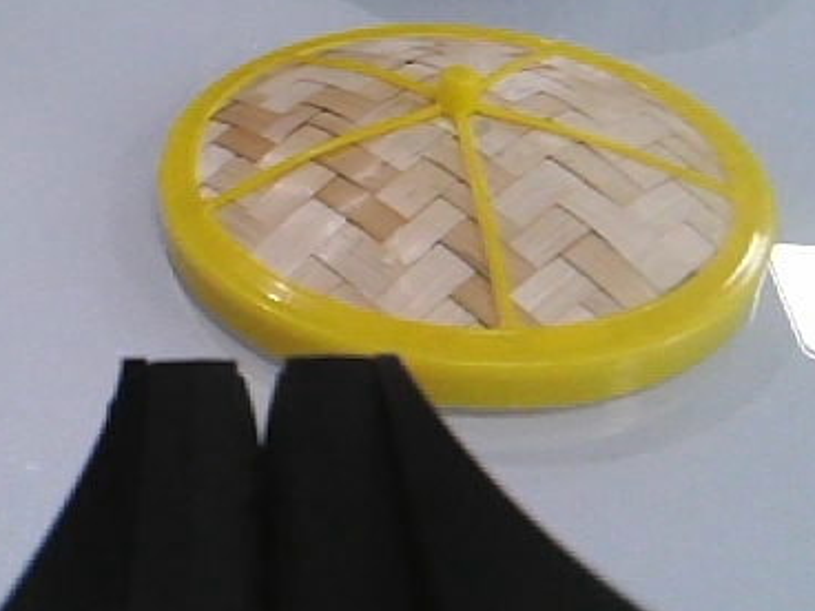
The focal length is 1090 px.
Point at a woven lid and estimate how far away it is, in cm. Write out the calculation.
Pixel: (501, 209)
Endpoints: (176, 125), (753, 297)
Apparent size = √((753 − 176)² + (297 − 125)²) = 602 px
Physical size ≈ 21.3 cm
Depth = focal length × physical size ÷ apparent size = 1090 × 21.3 ÷ 602 = 38.6 cm
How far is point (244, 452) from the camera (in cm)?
9.8
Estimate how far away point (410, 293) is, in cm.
33.7
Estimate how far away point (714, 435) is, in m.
0.320
